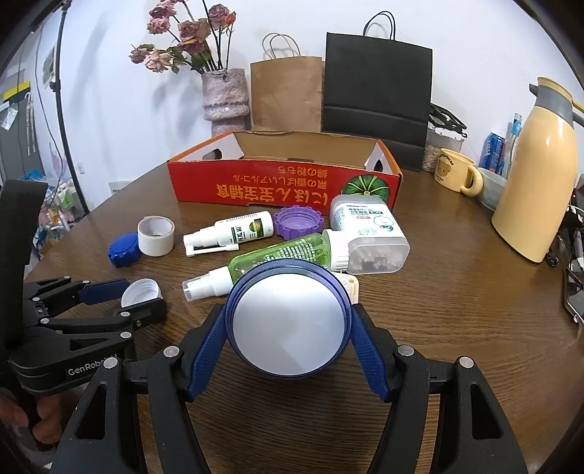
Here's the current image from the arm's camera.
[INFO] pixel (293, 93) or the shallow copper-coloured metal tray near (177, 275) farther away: Not visible
[INFO] pixel of the blue-rimmed lid: (288, 321)
[INFO] depth to pixel (146, 402): 10.6 centimeters
